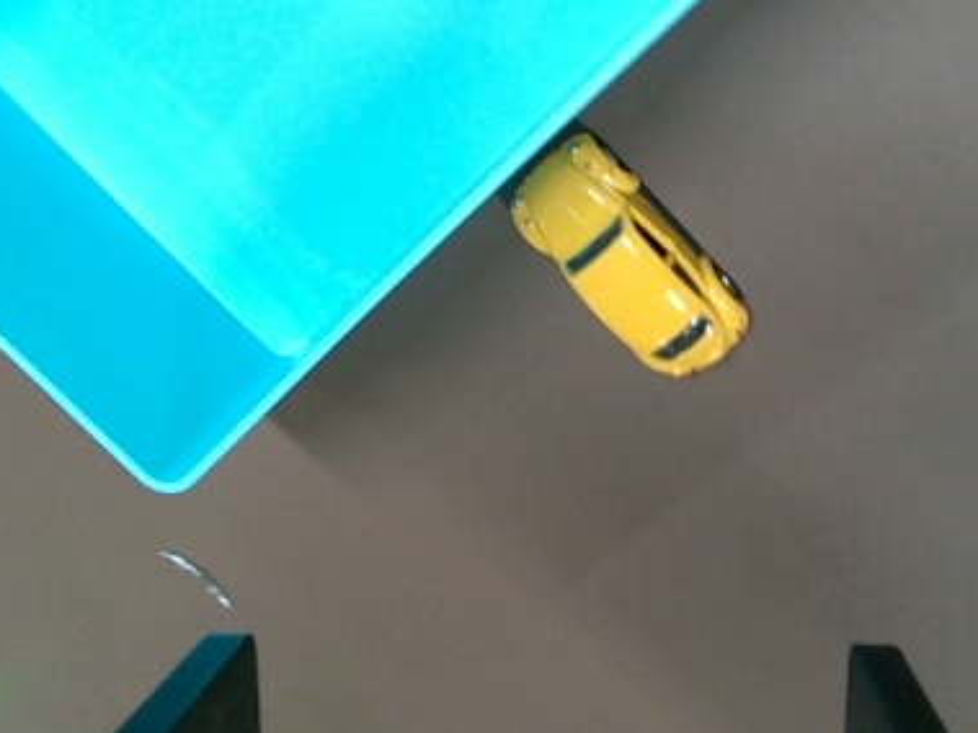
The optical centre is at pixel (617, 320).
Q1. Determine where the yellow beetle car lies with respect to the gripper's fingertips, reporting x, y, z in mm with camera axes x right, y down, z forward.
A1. (-2, -106, 220)

